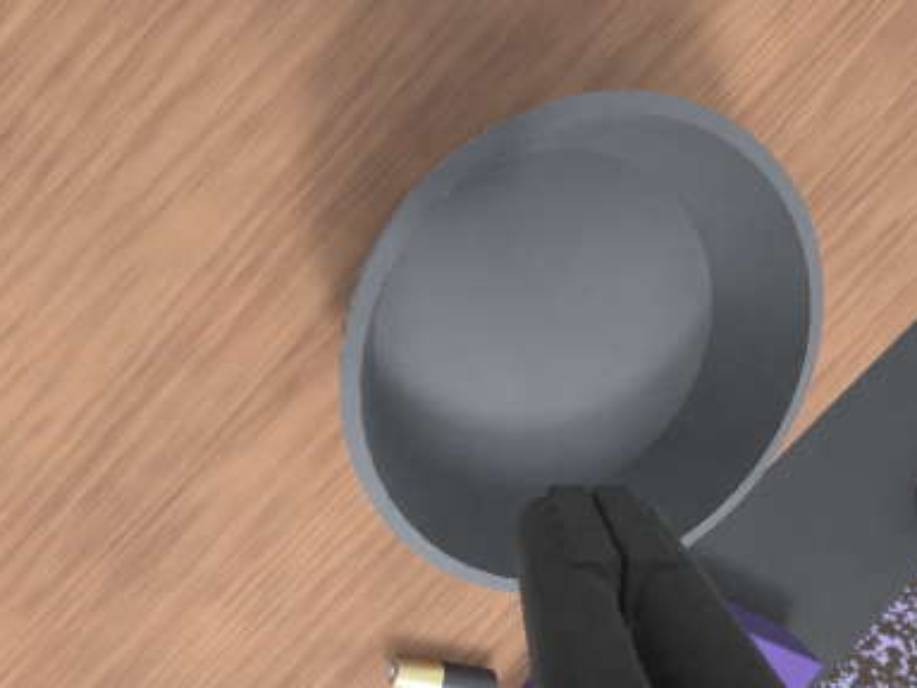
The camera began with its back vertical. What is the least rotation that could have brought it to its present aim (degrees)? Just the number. 68
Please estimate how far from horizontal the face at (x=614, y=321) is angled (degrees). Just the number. 0
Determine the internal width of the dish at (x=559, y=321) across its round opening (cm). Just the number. 12.9
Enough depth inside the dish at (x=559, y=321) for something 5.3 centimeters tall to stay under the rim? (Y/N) N
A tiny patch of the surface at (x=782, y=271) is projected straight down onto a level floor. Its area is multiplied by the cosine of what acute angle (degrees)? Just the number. 86
